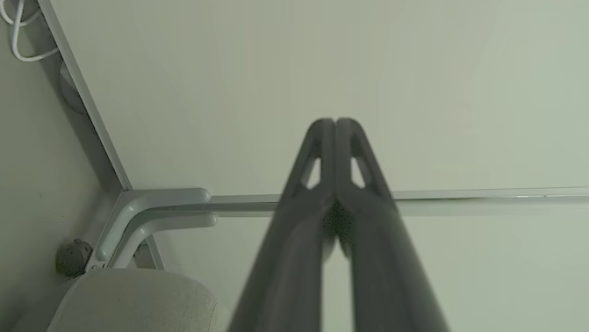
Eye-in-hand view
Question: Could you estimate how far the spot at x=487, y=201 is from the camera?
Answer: The image puts the spot at x=487, y=201 at a depth of 35.4 in.

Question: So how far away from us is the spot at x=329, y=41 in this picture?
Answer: The range from the camera to the spot at x=329, y=41 is 27.3 in.

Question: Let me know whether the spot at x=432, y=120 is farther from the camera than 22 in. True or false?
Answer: true

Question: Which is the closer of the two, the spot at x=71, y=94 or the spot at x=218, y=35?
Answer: Comparing the spot at x=71, y=94 with the spot at x=218, y=35, the nearer to the camera is the spot at x=218, y=35.

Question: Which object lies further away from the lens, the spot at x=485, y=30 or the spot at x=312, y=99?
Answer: Of the spot at x=485, y=30 and the spot at x=312, y=99, the more remote from the camera is the spot at x=312, y=99.

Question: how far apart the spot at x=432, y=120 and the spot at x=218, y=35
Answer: In the real scene, the spot at x=432, y=120 and the spot at x=218, y=35 are separated by 16.3 in, point to point.

